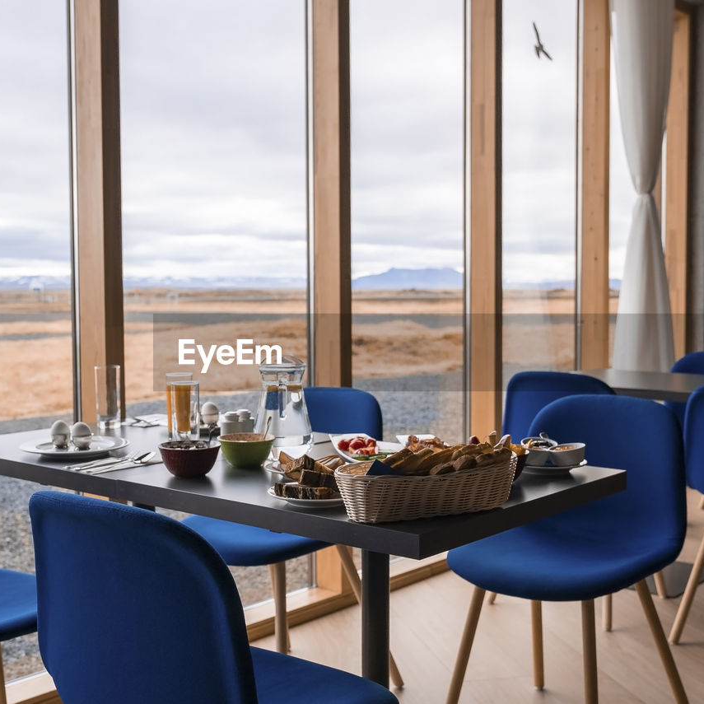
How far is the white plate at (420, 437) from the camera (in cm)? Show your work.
Opposite edges: (396, 439), (438, 438)
Real size ≈ 8.6 cm
Apparent size = √((438 - 396)² + (439 - 438)²) = 42 px
Focal length ≈ 880 px
Depth = focal length · real size / apparent size = 880 · 8.6 / 42 = 180.2 cm
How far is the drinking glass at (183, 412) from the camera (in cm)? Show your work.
Opposite edges: (182, 377), (184, 440)
Real size ≈ 13.7 cm
Apparent size = √((184 - 182)² + (440 - 377)²) = 63 px
Depth = focal length · real size / apparent size = 880 · 13.7 / 63 = 191.4 cm
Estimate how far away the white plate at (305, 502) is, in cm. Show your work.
Opposite edges: (268, 494), (343, 504)
Real size ≈ 11.9 cm
Apparent size = √((343 - 268)² + (504 - 494)²) = 76 px
Depth = focal length · real size / apparent size = 880 · 11.9 / 76 = 137.8 cm
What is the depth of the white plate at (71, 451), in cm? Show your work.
Opposite edges: (24, 452), (128, 442)
Real size ≈ 22.3 cm
Apparent size = √((128 - 24)² + (452 - 442)²) = 104 px
Depth = focal length · real size / apparent size = 880 · 22.3 / 104 = 188.7 cm
